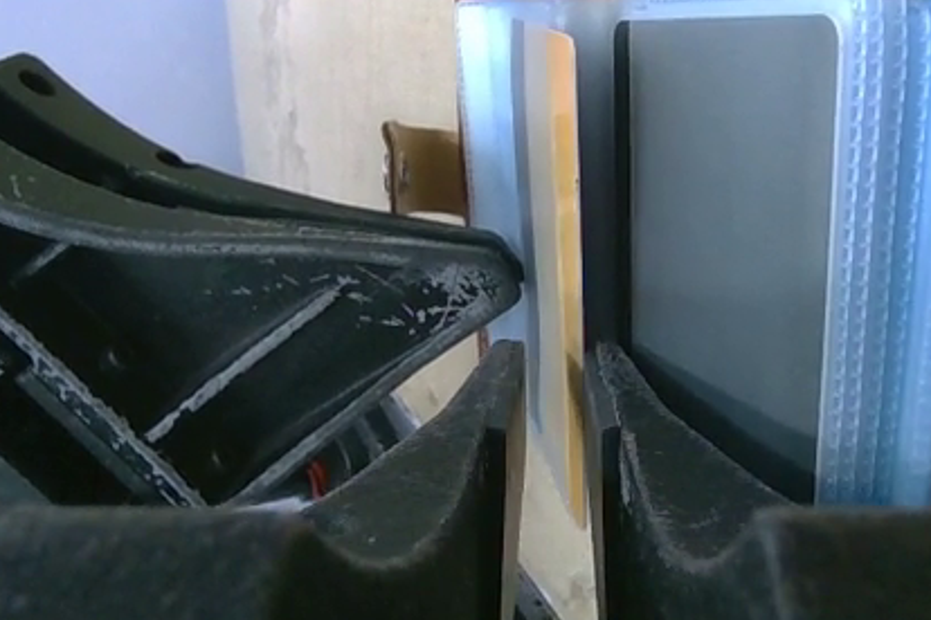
Operator: how much distance between gripper fingers and the grey card located at <727, 210>
Robot: 1.9 inches
